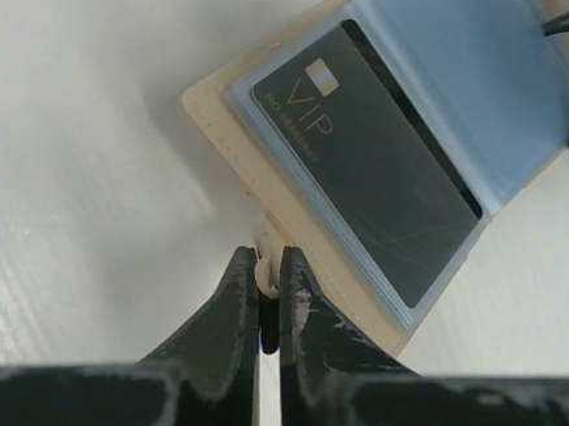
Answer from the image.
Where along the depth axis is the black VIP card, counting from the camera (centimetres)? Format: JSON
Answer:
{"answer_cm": 18.3}
